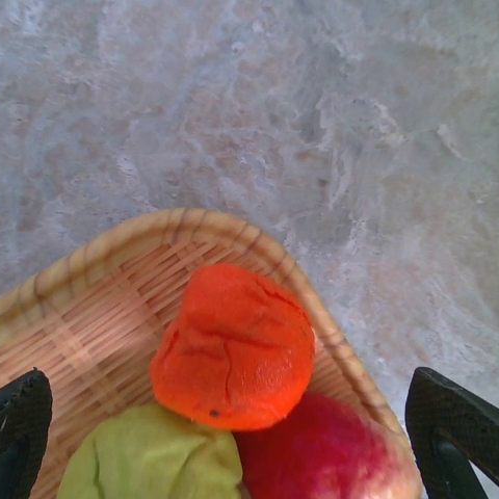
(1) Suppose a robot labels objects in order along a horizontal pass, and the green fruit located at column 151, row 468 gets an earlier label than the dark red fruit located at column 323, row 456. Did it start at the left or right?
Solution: Left
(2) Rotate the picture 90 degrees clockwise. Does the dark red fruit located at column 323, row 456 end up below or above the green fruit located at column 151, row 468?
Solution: Below
